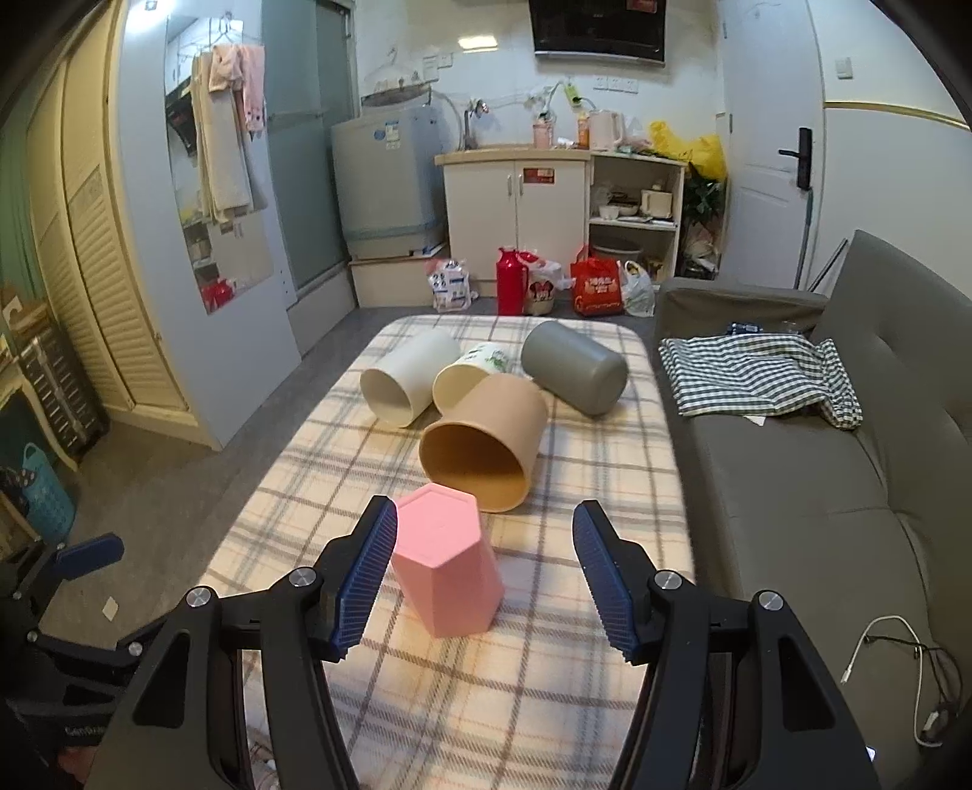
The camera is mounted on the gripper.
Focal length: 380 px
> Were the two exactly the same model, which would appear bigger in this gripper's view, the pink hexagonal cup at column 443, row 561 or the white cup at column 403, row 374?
The pink hexagonal cup.
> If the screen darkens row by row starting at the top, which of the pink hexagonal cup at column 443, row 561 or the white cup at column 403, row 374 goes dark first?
The white cup.
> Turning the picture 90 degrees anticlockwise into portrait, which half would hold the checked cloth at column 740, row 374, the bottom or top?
Top.
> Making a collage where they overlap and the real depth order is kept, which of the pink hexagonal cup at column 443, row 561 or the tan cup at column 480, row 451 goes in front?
The pink hexagonal cup.
